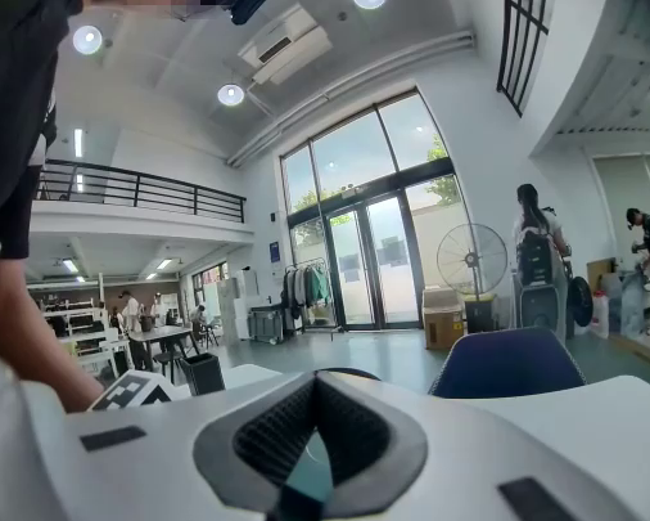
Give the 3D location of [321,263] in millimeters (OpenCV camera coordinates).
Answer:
(-64, 52, 3998)

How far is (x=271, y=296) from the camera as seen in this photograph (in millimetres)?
4503

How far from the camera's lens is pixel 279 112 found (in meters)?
4.228

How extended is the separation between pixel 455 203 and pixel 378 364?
2.760 metres

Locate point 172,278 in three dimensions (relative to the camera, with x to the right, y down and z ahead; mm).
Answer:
(-5951, 625, 6350)

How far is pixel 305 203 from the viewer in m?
4.411

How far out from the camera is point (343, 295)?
152.41 inches

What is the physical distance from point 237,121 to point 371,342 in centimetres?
620.5

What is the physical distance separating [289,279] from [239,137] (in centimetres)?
462.2

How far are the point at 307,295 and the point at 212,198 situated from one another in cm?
333.9

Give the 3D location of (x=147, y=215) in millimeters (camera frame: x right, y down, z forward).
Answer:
(-3205, -879, 2724)

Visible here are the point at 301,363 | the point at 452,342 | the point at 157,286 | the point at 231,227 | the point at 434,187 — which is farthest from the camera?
the point at 157,286

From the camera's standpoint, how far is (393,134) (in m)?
3.383

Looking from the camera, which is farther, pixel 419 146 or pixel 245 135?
pixel 245 135

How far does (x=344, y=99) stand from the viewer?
3569mm

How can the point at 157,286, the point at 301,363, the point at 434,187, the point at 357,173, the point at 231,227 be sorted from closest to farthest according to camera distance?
the point at 301,363 < the point at 434,187 < the point at 357,173 < the point at 231,227 < the point at 157,286

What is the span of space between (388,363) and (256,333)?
3.096 meters

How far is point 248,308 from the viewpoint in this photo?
4.380 meters

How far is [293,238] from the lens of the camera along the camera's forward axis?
4.577 m

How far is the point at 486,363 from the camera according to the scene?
0.412 m

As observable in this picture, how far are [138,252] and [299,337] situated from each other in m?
4.724

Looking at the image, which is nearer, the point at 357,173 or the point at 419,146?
the point at 419,146

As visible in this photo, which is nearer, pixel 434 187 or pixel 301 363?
pixel 301 363
